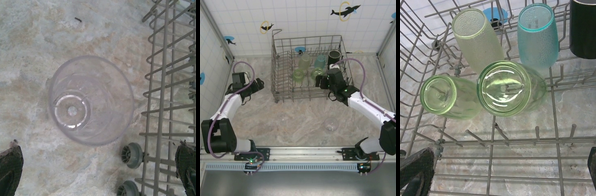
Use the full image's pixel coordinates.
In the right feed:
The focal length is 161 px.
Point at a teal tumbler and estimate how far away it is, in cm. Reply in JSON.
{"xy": [538, 34], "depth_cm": 23.1}
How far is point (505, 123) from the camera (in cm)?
32.3
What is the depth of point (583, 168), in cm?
24.6
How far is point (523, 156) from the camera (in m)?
0.282
